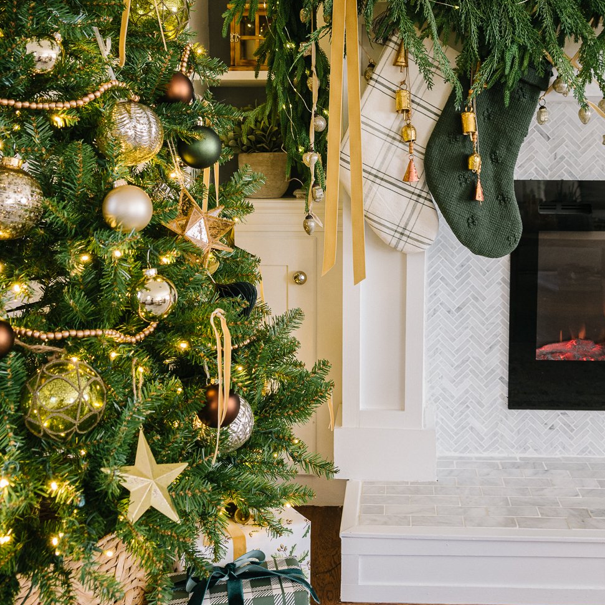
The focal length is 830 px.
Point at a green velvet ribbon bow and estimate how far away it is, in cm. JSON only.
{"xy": [235, 590], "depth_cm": 161.8}
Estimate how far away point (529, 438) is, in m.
2.46
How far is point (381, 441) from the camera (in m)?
2.20
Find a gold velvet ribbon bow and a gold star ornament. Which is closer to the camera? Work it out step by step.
Gold velvet ribbon bow: pixel (339, 48), depth: about 188.9 cm
Gold star ornament: pixel (149, 483), depth: about 123.5 cm
Comparison: 123.5 < 188.9
Answer: gold star ornament
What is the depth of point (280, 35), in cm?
207.1
